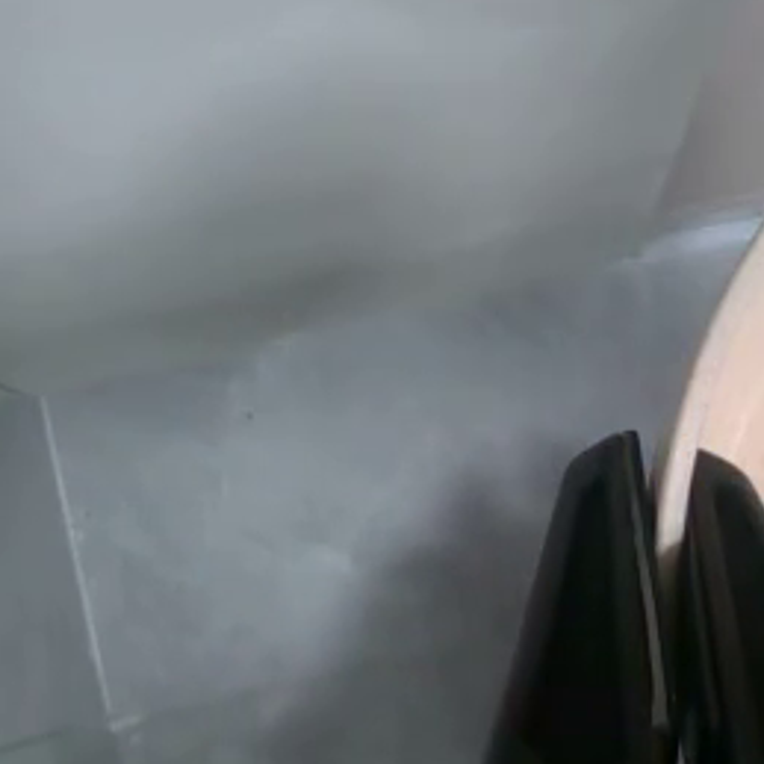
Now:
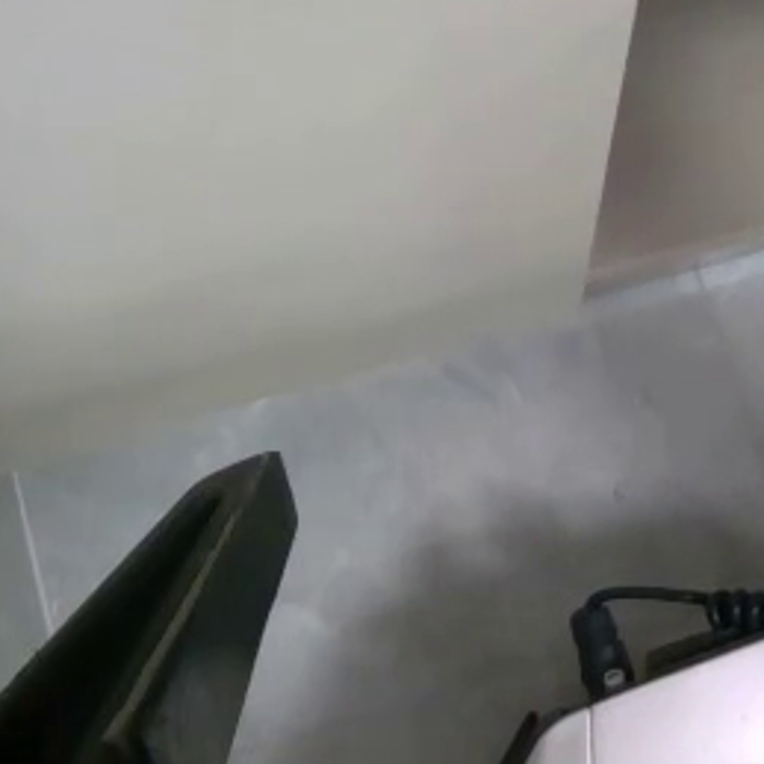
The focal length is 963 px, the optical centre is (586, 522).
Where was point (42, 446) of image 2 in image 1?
[72, 370]
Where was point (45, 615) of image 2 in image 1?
[74, 551]
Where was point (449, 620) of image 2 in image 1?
[483, 569]
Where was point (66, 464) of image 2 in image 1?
[94, 386]
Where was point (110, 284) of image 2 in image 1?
[153, 208]
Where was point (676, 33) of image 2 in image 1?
out of view
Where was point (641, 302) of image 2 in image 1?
[700, 246]
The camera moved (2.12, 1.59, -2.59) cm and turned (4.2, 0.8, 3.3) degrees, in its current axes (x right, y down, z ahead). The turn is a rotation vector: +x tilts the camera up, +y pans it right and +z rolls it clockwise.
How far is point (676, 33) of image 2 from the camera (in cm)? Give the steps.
In image 1: out of view, so can't triangulate
Depth: about 66.7 cm
